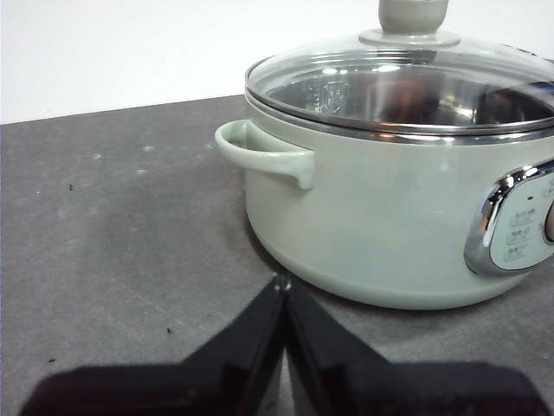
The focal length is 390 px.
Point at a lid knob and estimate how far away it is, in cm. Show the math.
Position in the image: (401, 16)
Endpoints: (379, 17), (444, 17)
Apparent span = 444 - 379 = 65 px
Physical span ≈ 4.2 cm
Distance = focal length × physical span / apparent span = 390 × 4.2 / 65 = 25.2 cm
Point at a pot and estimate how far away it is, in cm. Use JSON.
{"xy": [393, 147], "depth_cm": 20.0}
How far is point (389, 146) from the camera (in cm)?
20.0
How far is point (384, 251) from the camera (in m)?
0.229
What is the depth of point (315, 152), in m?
0.219
